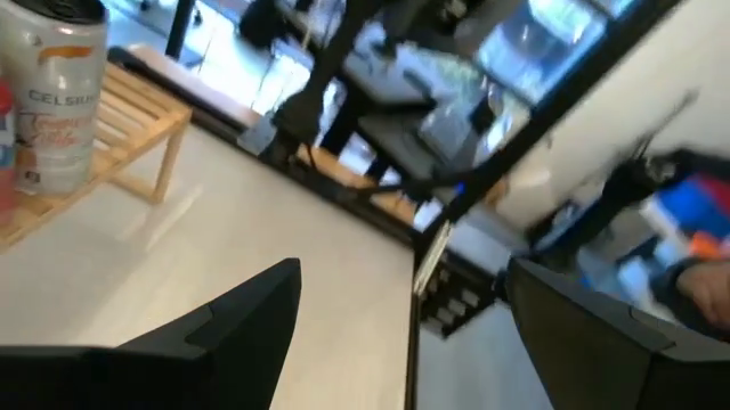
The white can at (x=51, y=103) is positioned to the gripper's left.
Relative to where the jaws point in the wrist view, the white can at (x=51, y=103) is 4cm up.
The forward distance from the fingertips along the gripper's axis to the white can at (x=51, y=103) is 16cm.
